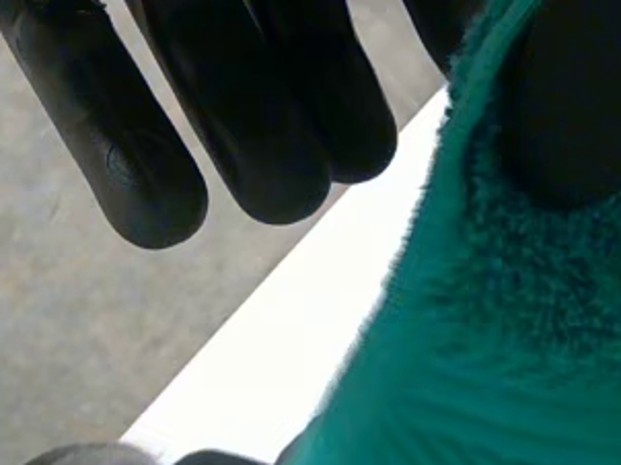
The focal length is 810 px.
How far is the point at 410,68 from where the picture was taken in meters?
0.645

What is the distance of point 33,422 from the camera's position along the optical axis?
0.619 metres

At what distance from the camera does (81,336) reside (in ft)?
2.023

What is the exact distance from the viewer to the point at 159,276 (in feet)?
2.045

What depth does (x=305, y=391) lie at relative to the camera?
43.5 cm

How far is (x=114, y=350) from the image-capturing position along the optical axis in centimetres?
62.4

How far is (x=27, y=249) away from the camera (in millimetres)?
597

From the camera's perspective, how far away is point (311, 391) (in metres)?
0.428
